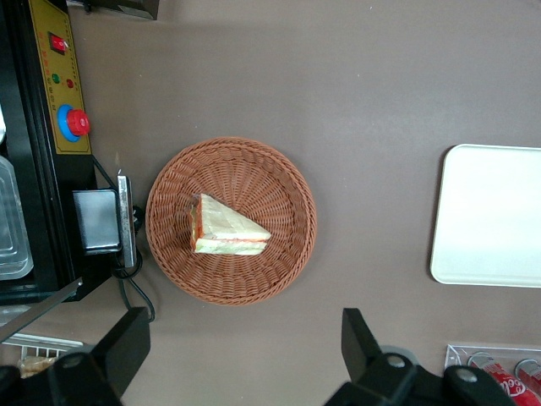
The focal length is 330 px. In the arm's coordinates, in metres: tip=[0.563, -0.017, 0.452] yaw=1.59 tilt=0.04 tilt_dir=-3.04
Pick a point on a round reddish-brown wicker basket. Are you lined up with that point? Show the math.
Round reddish-brown wicker basket: pixel (279, 181)
Going straight down, the gripper lands at: (265, 206)
Gap right in the image ≈ 0.025 m
Gap up in the image ≈ 0.046 m
Image right, in the arm's axes = (cos(yaw), sin(yaw)) = (cos(1.59), sin(1.59)) = (-0.019, 1.000)
Image up, in the arm's axes = (-sin(yaw), cos(yaw)) = (-1.000, -0.019)
Move = gap right × image right + gap up × image up = 0.025 × (-0.019, 1.000) + 0.046 × (-1.000, -0.019) = (-0.046, 0.024) m
Goal = tip + move = (0.563, -0.017) + (-0.046, 0.024) = (0.517, 0.007) m
Distance to move = √((-0.046)² + 0.024²) = 0.052 m
Lined up (within 0.02 m)? 0.052 ≥ 0.02, so no
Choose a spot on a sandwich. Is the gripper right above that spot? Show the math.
Sandwich: pixel (226, 229)
Going straight down, the gripper lands at: (265, 206)
Gap right in the image ≈ -0.060 m
Gap up in the image ≈ -0.026 m
Image right, in the arm's axes = (cos(yaw), sin(yaw)) = (cos(1.59), sin(1.59)) = (-0.019, 1.000)
Image up, in the arm's axes = (-sin(yaw), cos(yaw)) = (-1.000, -0.019)
Move = gap right × image right + gap up × image up = -0.060 × (-0.019, 1.000) + (-0.026) × (-1.000, -0.019) = (0.027, -0.060) m
Goal = tip + move = (0.563, -0.017) + (0.027, -0.060) = (0.590, -0.077) m
Distance to move = √(0.027² + (-0.060)²) = 0.066 m
Lined up (within 0.02 m)? 0.066 ≥ 0.02, so no
